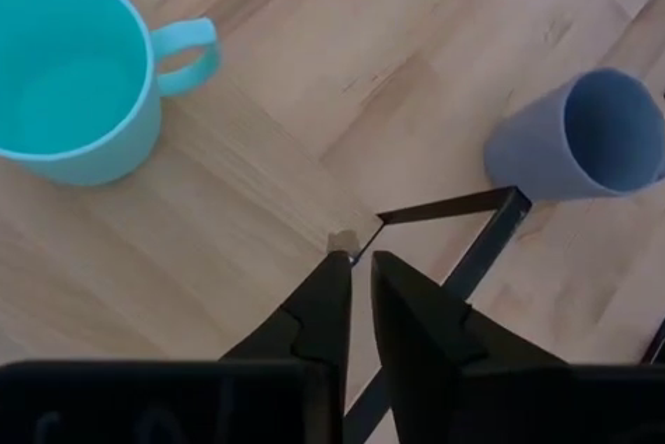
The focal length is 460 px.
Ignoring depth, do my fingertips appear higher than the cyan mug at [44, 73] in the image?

No.

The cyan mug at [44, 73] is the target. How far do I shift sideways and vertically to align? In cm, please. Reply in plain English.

16.5 centimeters left and 3.4 centimeters up should do it.

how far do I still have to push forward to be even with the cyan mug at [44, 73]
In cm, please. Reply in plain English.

Approx. 16.2 centimeters.

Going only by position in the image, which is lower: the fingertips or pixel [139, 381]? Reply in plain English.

In the image, pixel [139, 381] appears lower than the fingertips.

